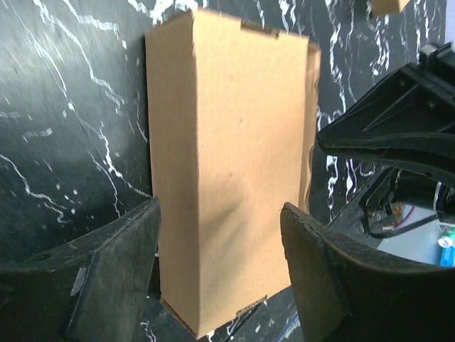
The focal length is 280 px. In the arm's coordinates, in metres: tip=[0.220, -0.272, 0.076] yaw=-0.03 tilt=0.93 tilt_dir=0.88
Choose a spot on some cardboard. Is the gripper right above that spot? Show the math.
Cardboard: pixel (232, 85)
Where the gripper would land: (213, 206)
Error right in the image ≈ 0.012 m
Error up in the image ≈ 0.064 m
Image right, in the arm's axes = (cos(yaw), sin(yaw)) = (cos(-0.03), sin(-0.03)) = (1.000, -0.030)
Image up, in the arm's axes = (-sin(yaw), cos(yaw)) = (0.030, 1.000)
Move = error right * image right + error up * image up = 0.012 * (1.000, -0.030) + 0.064 * (0.030, 1.000) = (0.014, 0.064) m
Target = tip + move = (0.220, -0.272) + (0.014, 0.064) = (0.234, -0.208) m
Distance to move = sqrt(0.014^2 + 0.064^2) = 0.066 m
Lined up (within 0.02 m)? 0.066 >= 0.02, so no
